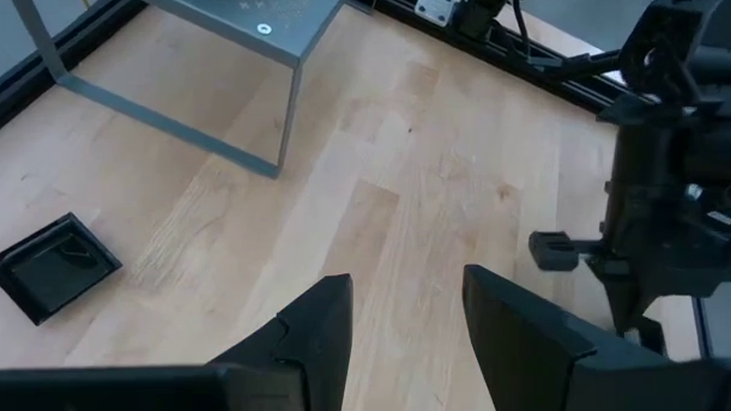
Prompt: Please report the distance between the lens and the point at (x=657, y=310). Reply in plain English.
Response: The point at (x=657, y=310) appears at a camera distance of 0.431 meters.

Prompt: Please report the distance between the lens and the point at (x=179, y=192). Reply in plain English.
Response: The point at (x=179, y=192) appears at a camera distance of 0.349 meters.

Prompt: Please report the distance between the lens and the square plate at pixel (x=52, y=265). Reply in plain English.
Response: The square plate at pixel (x=52, y=265) appears at a camera distance of 0.286 meters.

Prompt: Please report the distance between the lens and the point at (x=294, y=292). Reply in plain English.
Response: The point at (x=294, y=292) appears at a camera distance of 0.333 meters.

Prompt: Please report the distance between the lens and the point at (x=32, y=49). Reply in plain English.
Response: The point at (x=32, y=49) appears at a camera distance of 0.354 meters.

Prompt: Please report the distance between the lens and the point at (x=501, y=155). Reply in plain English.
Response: The point at (x=501, y=155) appears at a camera distance of 0.484 meters.

